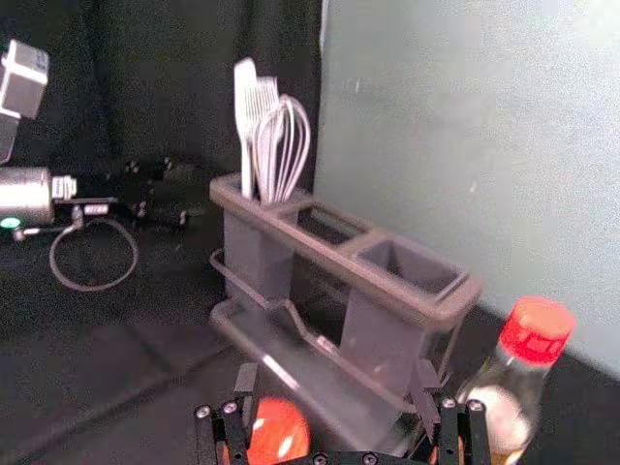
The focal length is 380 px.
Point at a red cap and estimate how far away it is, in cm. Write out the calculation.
Pixel: (537, 331)
Edges: (522, 361), (552, 301)
Size in the image = √((552 - 522)² + (361 - 301)²) = 67 px
Real size ≈ 3.7 cm
Depth = focal length · real size / size in the image = 380 · 3.7 / 67 = 21.0 cm
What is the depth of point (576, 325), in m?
0.693
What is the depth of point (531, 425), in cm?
23.6
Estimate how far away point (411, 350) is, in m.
0.246
